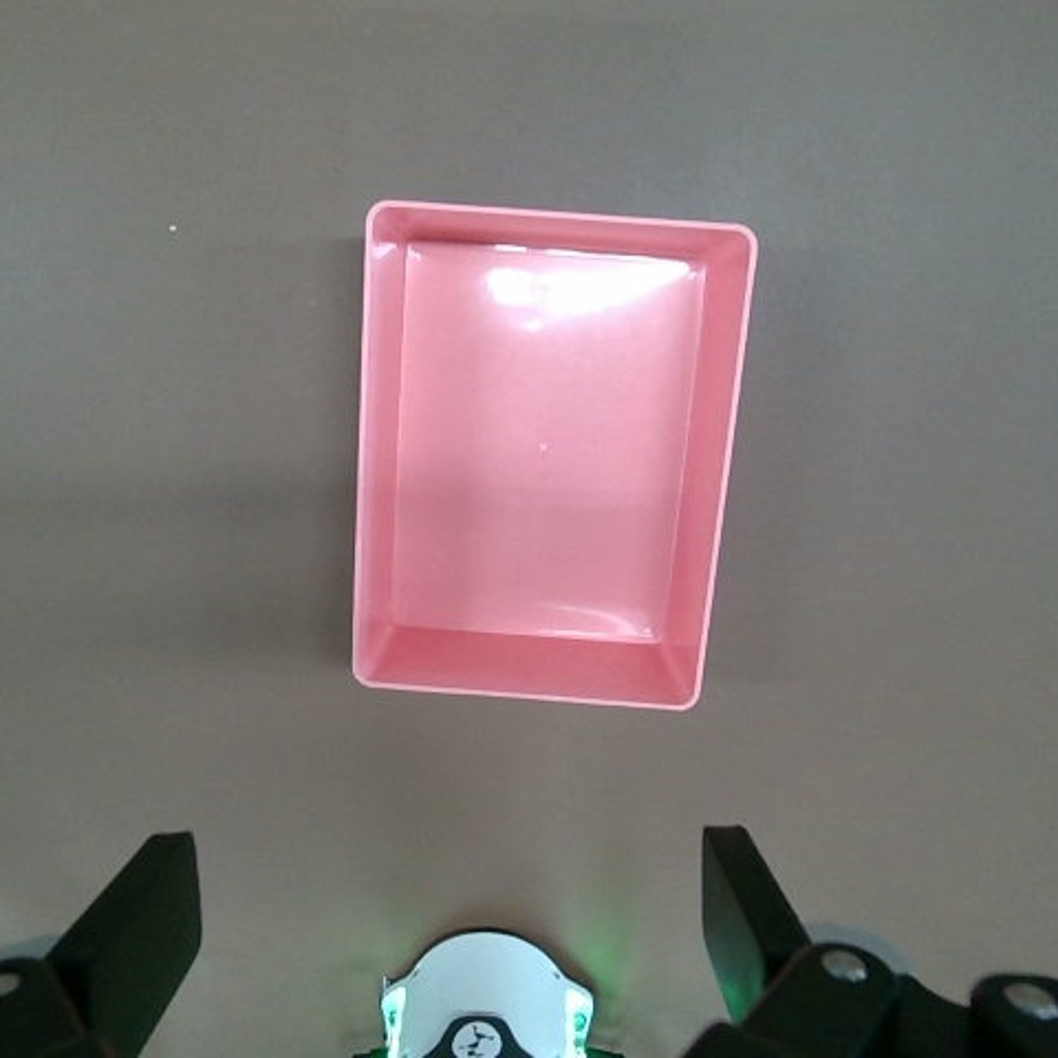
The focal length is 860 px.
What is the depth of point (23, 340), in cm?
64.6
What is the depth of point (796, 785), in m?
0.71
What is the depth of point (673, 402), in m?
0.64
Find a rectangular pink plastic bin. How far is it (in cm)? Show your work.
Position in the image: (554, 364)
Endpoints: (528, 696), (563, 214)
Span in the image = sqrt((563 - 528)**2 + (696 - 214)**2) = 483 px
Actual span ~ 32.7 cm
Depth = focal length * actual span / span in the image = 860 * 32.7 / 483 = 58.2 cm
